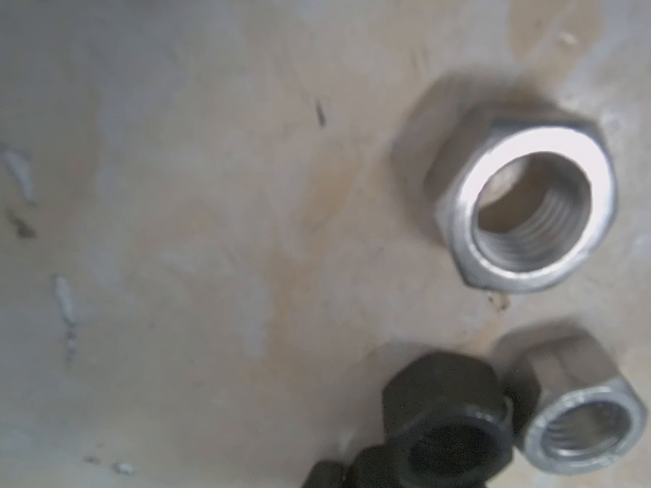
1. If the robot grabbed the small silver nut at (579, 378) when it meant to grab the black nut at (446, 416), did it err to the left or right?
Right
2. To move the larger silver nut at (520, 180) farther from the frame's centre, would a right or left pan of the camera help?
Left
3. With left and right reversed by mistake, which of the small silver nut at (579, 378) or the black nut at (446, 416) would be picked as 'the one on the left'?
The small silver nut
